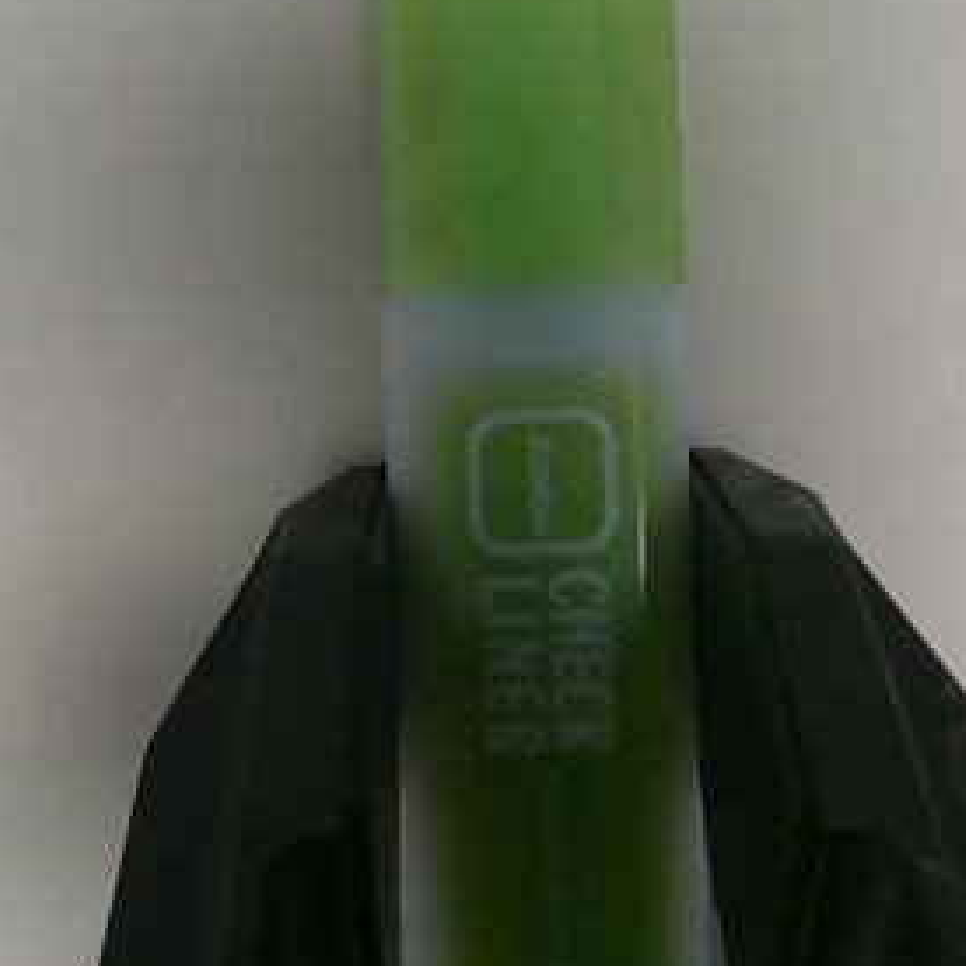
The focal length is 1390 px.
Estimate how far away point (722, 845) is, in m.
0.10
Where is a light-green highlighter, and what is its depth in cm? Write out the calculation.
Location: (526, 68)
Edge pixels: (391, 472), (685, 465)
Apparent span = √((685 − 391)² + (472 − 465)²) = 294 px
Actual span ≈ 2.3 cm
Distance = focal length × actual span / apparent span = 1390 × 2.3 / 294 = 10.9 cm
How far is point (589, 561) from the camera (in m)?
0.11
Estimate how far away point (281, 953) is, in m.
0.07
